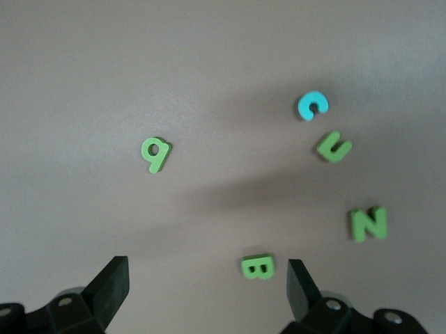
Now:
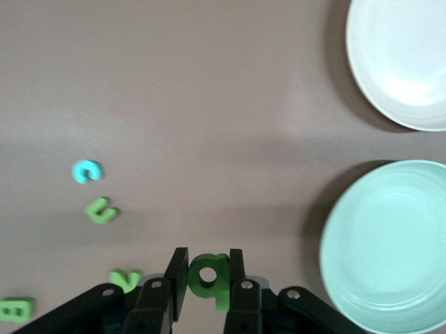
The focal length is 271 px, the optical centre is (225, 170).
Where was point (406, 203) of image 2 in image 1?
out of view
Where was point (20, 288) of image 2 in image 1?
[259, 243]
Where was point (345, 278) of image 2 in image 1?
out of view
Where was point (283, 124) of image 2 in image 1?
out of view
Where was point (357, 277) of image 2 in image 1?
out of view
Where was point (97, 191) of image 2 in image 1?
[327, 125]
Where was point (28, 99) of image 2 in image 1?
[239, 36]
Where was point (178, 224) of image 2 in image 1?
[422, 145]
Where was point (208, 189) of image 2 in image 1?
out of view
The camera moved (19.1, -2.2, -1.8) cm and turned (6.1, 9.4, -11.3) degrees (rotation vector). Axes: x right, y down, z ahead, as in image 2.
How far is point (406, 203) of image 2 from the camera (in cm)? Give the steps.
Same point in image 1: out of view, so can't triangulate
Depth by eye ≈ 30.8 cm
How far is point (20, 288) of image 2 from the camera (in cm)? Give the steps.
Same point in image 1: (259, 243)
Lens distortion: small
Without the rotation = (259, 243) rotated by (-6.1, -9.4, 11.3) degrees = (197, 276)
Parallax in x = 197 - 20 = 177 px
Pixels from centre = 197 - 225 = -28 px
Depth = (focal length × move right - pixels from centre × move ahead) / parallax = (271 × 19.1 - (-28) × (-1.8)) / 177 = (5176.1 - 50.4) / 177 = 5125.7 / 177 = 29.0 cm
